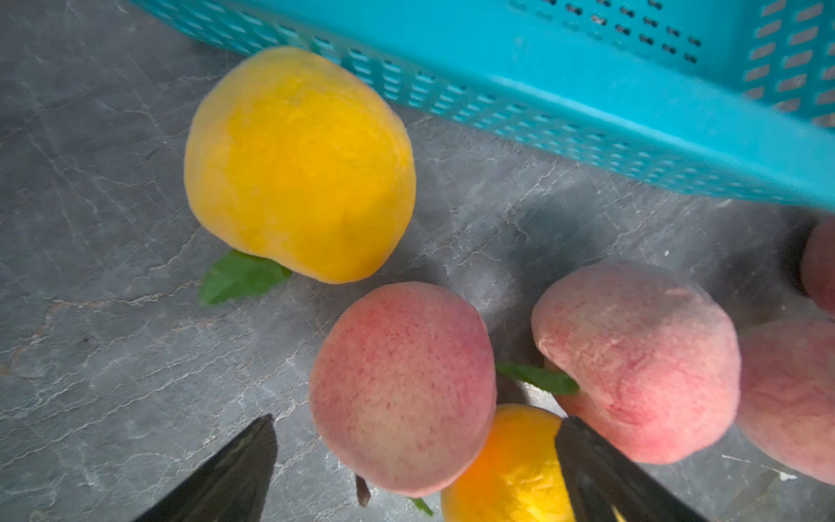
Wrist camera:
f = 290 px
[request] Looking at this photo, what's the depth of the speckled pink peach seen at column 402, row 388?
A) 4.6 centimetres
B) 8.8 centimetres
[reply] B) 8.8 centimetres
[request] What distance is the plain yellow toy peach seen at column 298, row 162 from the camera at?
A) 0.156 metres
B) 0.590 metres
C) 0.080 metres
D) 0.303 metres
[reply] C) 0.080 metres
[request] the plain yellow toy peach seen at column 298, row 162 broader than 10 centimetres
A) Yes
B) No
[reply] B) No
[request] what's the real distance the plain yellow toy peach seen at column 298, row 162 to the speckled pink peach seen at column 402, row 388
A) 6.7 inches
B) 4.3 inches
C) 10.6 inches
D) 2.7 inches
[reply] D) 2.7 inches
